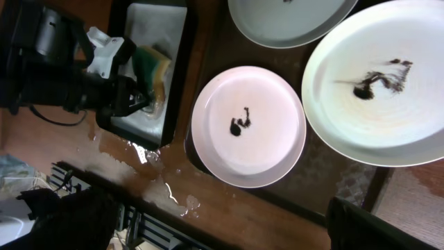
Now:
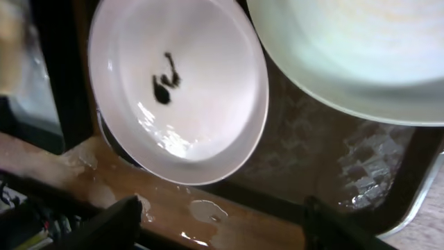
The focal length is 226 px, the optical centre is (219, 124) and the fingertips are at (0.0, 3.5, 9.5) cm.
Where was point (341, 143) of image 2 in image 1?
[339, 174]
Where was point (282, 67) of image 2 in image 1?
[314, 128]
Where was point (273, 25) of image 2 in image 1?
[312, 106]
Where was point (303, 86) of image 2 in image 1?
[323, 139]
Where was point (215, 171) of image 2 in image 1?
[259, 181]
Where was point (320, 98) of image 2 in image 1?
[332, 147]
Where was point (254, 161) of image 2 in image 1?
[286, 179]
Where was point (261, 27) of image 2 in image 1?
[307, 107]
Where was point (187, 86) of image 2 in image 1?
[254, 128]
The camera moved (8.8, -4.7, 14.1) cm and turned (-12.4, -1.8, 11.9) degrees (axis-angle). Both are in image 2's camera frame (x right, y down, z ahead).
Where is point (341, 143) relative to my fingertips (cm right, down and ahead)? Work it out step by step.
In image 1: (339, 174)
Lens distortion: small
Without the rotation = (339, 174) rotated by (12.4, 1.8, -11.9) degrees = (349, 99)
Disparity in y = 99 − 143 = -44 px
Pixels from centre = 99 − 124 = -25 px
Depth = (focal length × move down − pixels from centre × move ahead) / disparity = (226 × (-4.7) − (-25) × 14.1) / (-44) = (-1062.2 − (-352.5)) / (-44) = -709.7 / (-44) = 16.1 cm
Right of the camera = (x − centre x) × depth / focal length = (341 − 219) × 16.1 / 226 = 8.7 cm
Down from the camera = (y − centre y) × depth / focal length = (143 − 124) × 16.1 / 226 = 1.4 cm
From the fingertips = (right, down, depth) − fingertips = (8.7, 1.4, 16.1) − (0.0, 3.5, 9.5) = (8.7, -2.1, 6.6) cm
Between the fingers? no
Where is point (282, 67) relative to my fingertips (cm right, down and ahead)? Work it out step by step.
In image 1: (314, 128)
Lens distortion: small
Without the rotation = (314, 128) rotated by (12.4, 1.8, -11.9) degrees = (319, 57)
Disparity in x = 319 − 282 = 37 px
Pixels from centre = 319 − 219 = 100 px
Depth = (focal length × move right − pixels from centre × move ahead) / disparity = (226 × 8.8 − 100 × 14.1) / 37 = (1988.8 − 1410) / 37 = 578.8 / 37 = 15.6 cm
Right of the camera = (x − centre x) × depth / focal length = (282 − 219) × 15.6 / 226 = 4.3 cm
Down from the camera = (y − centre y) × depth / focal length = (67 − 124) × 15.6 / 226 = -3.9 cm
From the fingertips = (right, down, depth) − fingertips = (4.3, -3.9, 15.6) − (0.0, 3.5, 9.5) = (4.3, -7.4, 6.1) cm
Between the fingers? no
